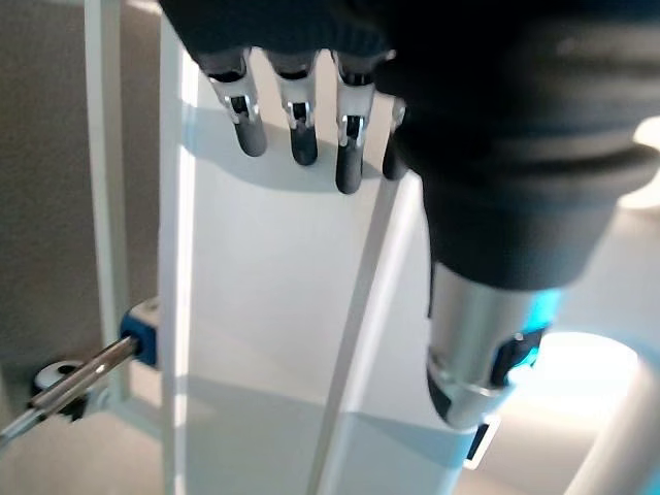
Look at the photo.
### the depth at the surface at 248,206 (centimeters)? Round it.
The surface at 248,206 has a depth from the camera of 20 centimeters.

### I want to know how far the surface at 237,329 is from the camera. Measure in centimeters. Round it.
The camera is separated from the surface at 237,329 by 24 centimeters.

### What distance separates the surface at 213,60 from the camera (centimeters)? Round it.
From the lens, the surface at 213,60 is about 10 centimeters away.

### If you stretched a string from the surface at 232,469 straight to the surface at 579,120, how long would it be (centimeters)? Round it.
A string stretched from the surface at 232,469 to the surface at 579,120 would measure 35 centimeters.

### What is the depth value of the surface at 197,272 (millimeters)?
In camera coordinates, the surface at 197,272 has a depth of 239 millimeters.

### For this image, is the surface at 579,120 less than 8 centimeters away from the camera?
yes

